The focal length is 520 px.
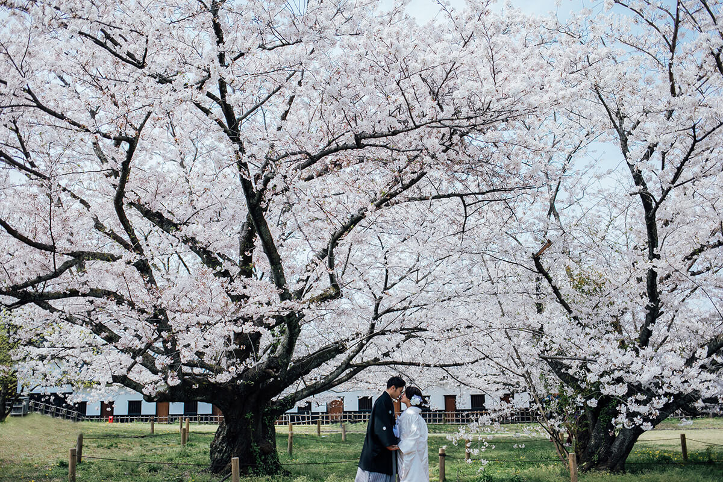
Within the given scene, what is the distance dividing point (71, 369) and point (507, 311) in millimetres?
8481

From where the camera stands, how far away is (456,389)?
2661 cm

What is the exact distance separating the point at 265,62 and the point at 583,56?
4.34 m

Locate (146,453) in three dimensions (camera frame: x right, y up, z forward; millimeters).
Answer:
(-5619, -5556, 13477)

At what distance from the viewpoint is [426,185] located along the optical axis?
25.3 feet

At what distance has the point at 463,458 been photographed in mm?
13586

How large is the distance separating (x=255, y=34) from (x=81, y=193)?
4.89 meters

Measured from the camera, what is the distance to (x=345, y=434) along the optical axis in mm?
19109

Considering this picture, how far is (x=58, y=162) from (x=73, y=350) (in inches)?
147

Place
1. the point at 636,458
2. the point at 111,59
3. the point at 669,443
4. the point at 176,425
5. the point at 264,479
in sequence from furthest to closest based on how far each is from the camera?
the point at 176,425
the point at 669,443
the point at 636,458
the point at 264,479
the point at 111,59

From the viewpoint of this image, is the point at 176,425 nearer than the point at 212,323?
No

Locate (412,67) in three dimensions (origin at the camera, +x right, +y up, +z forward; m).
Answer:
(0.55, 1.89, 5.61)

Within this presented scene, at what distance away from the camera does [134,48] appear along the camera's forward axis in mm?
5965

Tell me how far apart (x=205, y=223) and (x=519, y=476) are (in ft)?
23.9

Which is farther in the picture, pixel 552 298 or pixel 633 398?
pixel 552 298

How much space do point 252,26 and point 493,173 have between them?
343 centimetres

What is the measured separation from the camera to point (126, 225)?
7523 millimetres

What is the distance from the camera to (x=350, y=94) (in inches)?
231

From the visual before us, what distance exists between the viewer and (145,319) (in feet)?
25.5

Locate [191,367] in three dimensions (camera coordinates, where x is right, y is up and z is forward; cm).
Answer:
(-303, -226, 922)

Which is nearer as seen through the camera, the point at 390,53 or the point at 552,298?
the point at 390,53

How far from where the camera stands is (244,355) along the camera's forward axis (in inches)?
381

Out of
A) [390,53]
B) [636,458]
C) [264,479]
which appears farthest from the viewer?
[636,458]
